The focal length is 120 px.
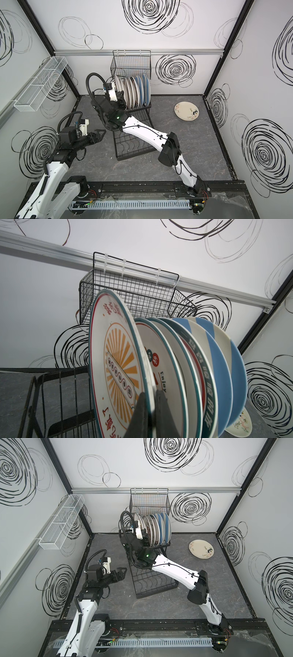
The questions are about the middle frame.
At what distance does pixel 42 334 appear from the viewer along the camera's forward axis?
46.8 cm

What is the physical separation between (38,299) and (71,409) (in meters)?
0.35

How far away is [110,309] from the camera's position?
0.15m

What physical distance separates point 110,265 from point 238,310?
58.2 centimetres

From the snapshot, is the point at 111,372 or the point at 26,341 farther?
the point at 26,341

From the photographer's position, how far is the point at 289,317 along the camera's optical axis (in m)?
0.52

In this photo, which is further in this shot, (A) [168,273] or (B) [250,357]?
(B) [250,357]

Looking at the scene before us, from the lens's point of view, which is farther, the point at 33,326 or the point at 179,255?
the point at 33,326

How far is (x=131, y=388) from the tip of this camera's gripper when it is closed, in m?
0.05

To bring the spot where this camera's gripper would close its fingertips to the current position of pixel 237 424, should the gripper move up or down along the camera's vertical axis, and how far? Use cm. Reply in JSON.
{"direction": "down", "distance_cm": 30.6}

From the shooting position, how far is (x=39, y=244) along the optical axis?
0.31 m

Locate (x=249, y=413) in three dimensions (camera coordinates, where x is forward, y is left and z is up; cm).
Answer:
(53.4, -46.0, -35.6)

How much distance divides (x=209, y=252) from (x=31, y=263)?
543 mm

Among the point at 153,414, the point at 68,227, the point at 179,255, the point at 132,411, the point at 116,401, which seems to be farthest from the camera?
the point at 179,255

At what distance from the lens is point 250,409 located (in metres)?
0.55

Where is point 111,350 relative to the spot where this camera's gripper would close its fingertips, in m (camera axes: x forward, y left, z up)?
(0.077, 0.050, 0.022)

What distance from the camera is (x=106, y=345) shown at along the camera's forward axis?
0.18 metres

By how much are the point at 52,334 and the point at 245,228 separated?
2.486ft

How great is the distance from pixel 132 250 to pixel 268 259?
1.726ft

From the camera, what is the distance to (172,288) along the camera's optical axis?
42.0cm

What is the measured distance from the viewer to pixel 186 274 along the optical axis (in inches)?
17.16

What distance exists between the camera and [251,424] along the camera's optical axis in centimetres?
47.1

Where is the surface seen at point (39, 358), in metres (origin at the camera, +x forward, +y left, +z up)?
(0.509, 0.428, -0.114)

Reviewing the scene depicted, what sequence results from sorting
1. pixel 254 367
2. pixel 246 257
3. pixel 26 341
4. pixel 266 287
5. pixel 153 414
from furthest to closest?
pixel 254 367
pixel 266 287
pixel 26 341
pixel 246 257
pixel 153 414

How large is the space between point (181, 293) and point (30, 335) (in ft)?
1.90

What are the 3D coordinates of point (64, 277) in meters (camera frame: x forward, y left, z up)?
(0.384, 0.249, 0.148)

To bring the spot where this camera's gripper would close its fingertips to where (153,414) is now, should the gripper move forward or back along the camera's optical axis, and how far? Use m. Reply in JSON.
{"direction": "back", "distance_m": 0.024}
